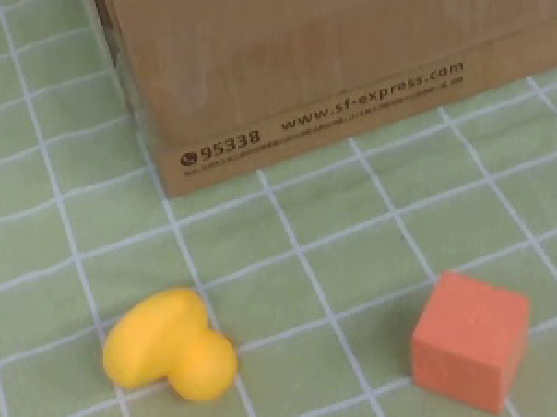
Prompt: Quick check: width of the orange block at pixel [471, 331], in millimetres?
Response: 41 mm.

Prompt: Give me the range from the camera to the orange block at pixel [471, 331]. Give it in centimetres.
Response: 44 cm.

